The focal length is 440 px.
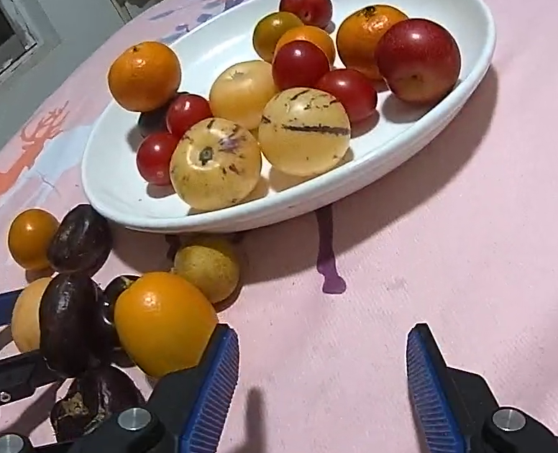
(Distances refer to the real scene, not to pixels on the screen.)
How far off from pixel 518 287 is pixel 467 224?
0.034m

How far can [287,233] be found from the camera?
0.191 metres

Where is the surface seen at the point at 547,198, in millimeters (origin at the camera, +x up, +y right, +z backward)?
(11, 103, -149)

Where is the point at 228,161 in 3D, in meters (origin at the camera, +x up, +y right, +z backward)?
(0.027, -0.021, -0.183)

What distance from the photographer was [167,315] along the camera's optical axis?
142mm

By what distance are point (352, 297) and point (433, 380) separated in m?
0.068

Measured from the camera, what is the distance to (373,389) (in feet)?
0.430

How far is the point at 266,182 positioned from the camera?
0.693 ft

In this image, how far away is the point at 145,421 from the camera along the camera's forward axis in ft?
0.252

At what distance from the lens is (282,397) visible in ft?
0.464

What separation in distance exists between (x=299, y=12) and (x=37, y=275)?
9.75 inches

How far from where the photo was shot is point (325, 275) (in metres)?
0.169

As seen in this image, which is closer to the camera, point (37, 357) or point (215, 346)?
point (215, 346)

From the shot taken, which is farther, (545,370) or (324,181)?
(324,181)

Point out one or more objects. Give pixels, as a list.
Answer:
- white oval plate (466, 50)

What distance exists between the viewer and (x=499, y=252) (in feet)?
0.470

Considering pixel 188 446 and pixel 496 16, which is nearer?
pixel 188 446

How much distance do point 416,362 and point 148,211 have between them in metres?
0.166
